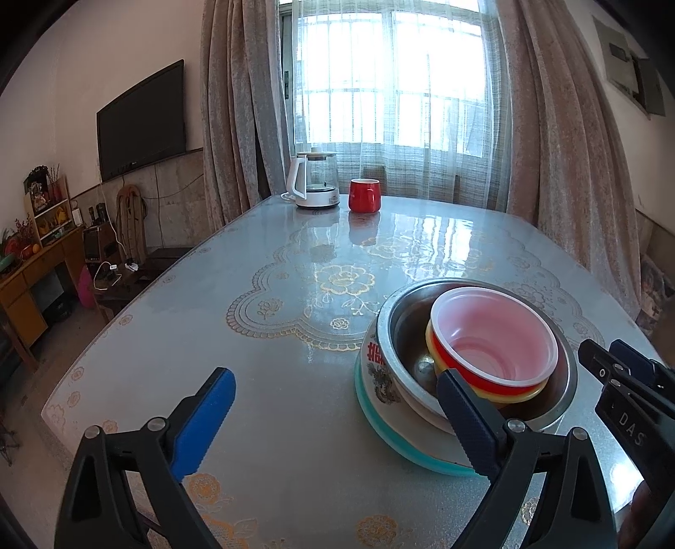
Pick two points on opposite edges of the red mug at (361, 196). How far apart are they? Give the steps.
Real size ≈ 8.6 cm
Opposite edges: (348, 196), (381, 196)
Apparent size = 381 - 348 = 33 px
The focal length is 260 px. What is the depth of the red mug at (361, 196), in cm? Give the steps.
Depth = focal length × real size / apparent size = 260 × 8.6 / 33 = 67.8 cm
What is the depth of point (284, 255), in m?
0.46
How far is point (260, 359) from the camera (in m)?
0.25
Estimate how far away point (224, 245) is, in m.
0.50
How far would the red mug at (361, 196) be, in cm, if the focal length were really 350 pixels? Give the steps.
Depth = focal length × real size / apparent size = 350 × 8.6 / 33 = 91.2 cm
